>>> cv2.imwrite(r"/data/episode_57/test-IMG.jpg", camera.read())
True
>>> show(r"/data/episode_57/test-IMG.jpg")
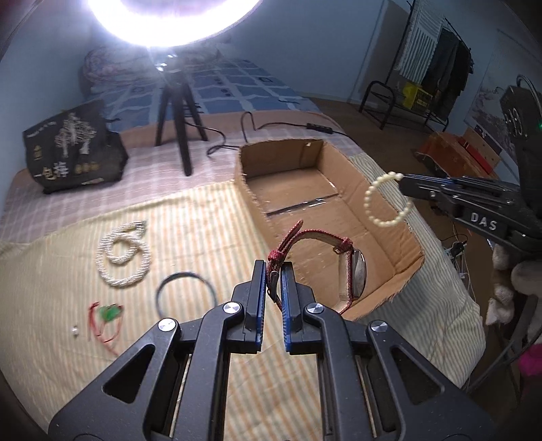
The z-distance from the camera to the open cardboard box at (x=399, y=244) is 10.0 inches.
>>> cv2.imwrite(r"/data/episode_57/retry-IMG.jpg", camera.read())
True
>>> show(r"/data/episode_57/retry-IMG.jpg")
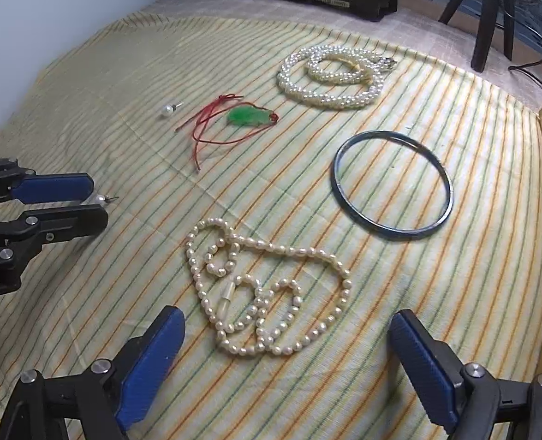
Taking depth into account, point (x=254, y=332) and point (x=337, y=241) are 2.2 inches apart.
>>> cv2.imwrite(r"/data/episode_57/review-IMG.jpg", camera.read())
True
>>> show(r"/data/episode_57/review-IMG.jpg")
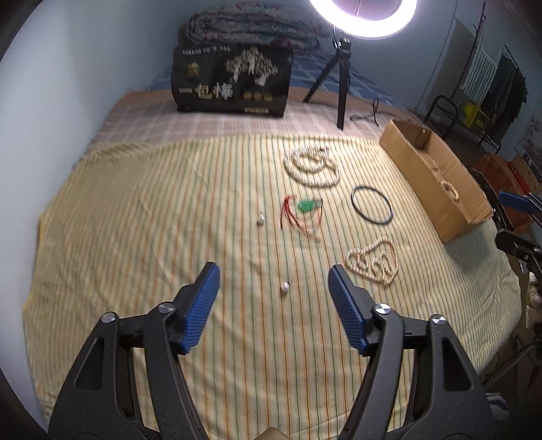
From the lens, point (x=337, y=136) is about 14.8 inches away.
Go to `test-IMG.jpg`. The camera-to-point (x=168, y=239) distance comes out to 9.6 inches.
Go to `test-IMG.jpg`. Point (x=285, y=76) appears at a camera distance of 58.7 inches.
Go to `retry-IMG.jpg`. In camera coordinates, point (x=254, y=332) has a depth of 4.5 inches.
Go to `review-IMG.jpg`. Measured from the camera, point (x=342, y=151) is 13.6 inches away.
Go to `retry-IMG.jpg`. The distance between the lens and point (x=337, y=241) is 5.1 inches.
